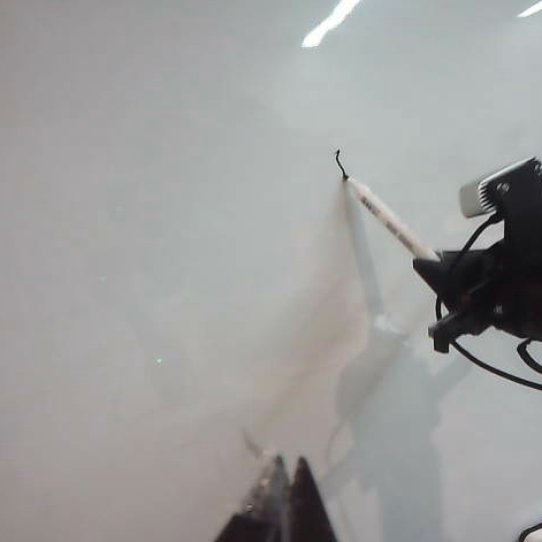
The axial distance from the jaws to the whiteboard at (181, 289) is 35.5 centimetres.
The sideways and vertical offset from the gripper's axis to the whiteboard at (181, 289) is 14.2 centimetres left and 17.8 centimetres down.
